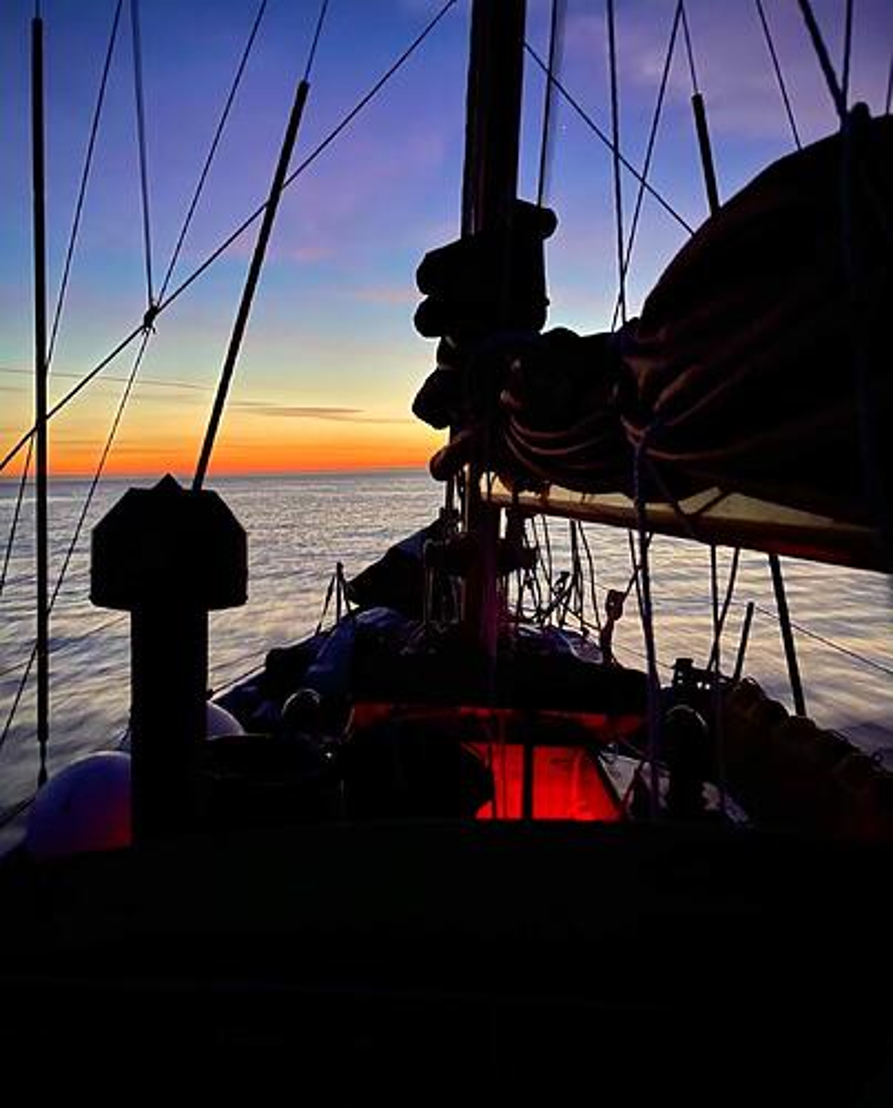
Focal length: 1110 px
Edge to edge, the post cap spans 0.26m.
The range from the camera to the rigging line at [38, 391] is 2.85m.
